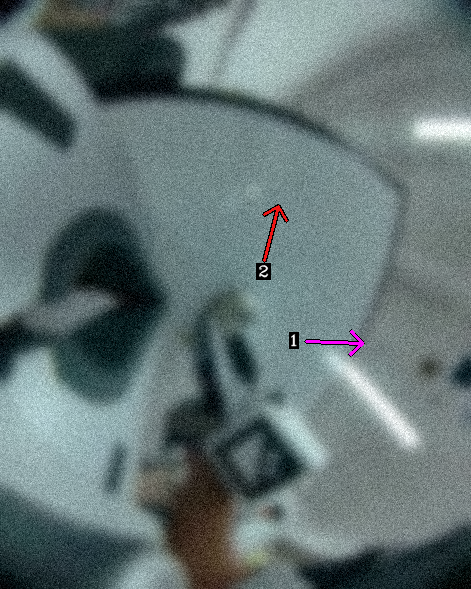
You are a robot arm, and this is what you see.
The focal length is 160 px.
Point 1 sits 1945 millimeters from the camera.
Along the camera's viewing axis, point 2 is 220 millimeters out.
